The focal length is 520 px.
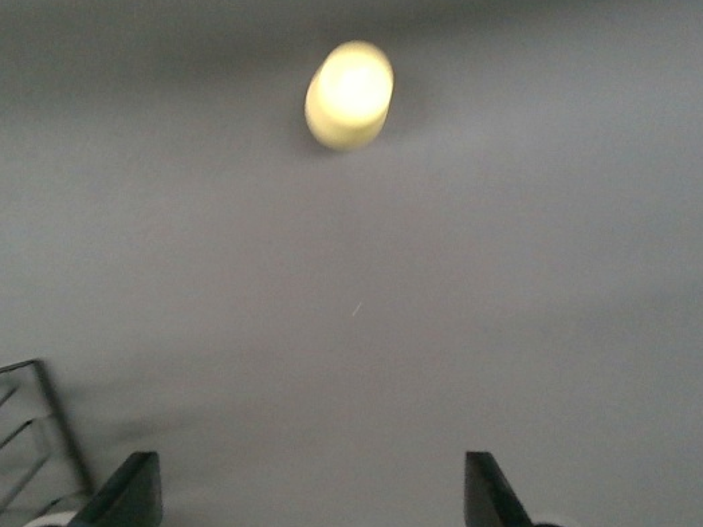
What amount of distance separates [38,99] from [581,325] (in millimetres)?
568

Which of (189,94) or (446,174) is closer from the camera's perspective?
(189,94)

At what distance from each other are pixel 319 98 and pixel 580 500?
0.51 meters

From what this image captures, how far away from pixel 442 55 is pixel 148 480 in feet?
1.50

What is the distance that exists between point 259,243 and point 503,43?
29.7 cm

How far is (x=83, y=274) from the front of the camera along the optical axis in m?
0.48

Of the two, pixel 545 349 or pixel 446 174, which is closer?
pixel 446 174

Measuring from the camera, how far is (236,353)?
50.9 centimetres

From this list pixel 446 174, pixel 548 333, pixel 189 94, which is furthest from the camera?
pixel 548 333

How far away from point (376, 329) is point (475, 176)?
0.585ft

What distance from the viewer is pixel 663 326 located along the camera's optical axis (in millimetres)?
554

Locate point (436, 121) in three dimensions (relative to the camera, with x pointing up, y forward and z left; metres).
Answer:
(0.134, 0.500, -0.080)

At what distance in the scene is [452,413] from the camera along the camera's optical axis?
1.780 ft

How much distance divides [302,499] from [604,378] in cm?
34.7

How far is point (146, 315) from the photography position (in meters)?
0.49

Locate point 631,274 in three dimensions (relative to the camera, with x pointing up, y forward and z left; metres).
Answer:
(-0.011, 0.542, -0.289)

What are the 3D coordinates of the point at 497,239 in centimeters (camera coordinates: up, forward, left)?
(2.4, 52.2, -14.4)

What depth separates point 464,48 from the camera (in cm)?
49.4

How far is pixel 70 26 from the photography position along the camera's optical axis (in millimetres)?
455

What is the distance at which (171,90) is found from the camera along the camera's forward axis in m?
0.47

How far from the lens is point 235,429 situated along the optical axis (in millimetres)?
519

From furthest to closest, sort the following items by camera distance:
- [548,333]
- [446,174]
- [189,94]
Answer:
[548,333], [446,174], [189,94]

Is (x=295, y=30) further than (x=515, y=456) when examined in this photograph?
No
